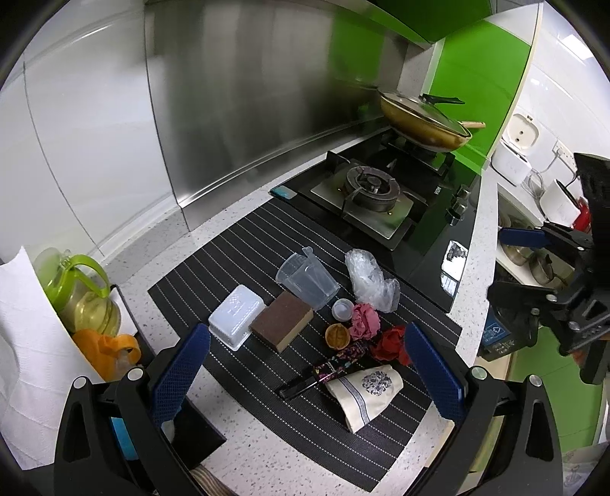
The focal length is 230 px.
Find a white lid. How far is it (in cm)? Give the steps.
Location: (229, 322)
Endpoints: (220, 302), (249, 326)
Size in the image = √((249 − 220)² + (326 − 302)²) = 38 px
Physical size ≈ 4.6 cm
Distance from the camera = focal length × physical size ÷ size in the image = 230 × 4.6 ÷ 38 = 27.8 cm
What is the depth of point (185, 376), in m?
0.079
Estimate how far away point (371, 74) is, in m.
0.523
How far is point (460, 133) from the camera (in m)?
0.480
